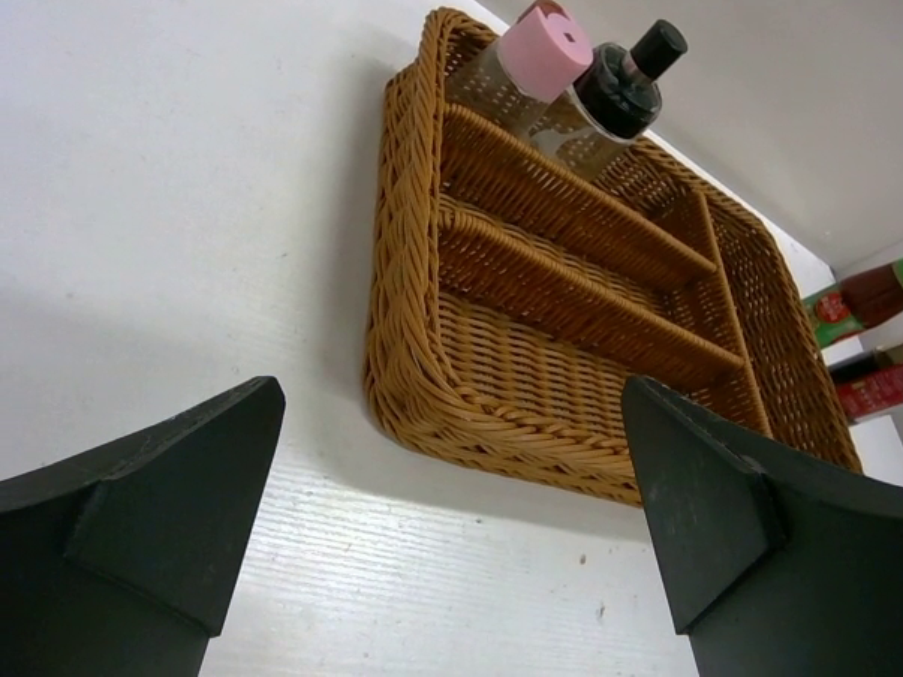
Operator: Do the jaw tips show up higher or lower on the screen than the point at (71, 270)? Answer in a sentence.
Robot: In the picture, the jaw tips appear lower than the point at (71, 270).
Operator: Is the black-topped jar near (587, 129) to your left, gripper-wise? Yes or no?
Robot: no
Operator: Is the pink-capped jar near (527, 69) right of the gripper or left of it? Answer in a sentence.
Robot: With the gripper as reference, the pink-capped jar near (527, 69) sits to the right.
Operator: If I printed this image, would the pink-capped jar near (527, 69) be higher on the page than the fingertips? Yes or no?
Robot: Yes.
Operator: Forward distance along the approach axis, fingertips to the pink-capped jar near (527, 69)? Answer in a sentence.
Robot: Projected onto the approach axis, the distance from the fingertips to the pink-capped jar near (527, 69) comes to 237 millimeters.
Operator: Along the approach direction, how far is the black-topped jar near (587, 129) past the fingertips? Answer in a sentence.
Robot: Along where the gripper points, the separation between its tips and the black-topped jar near (587, 129) is 239 millimeters.
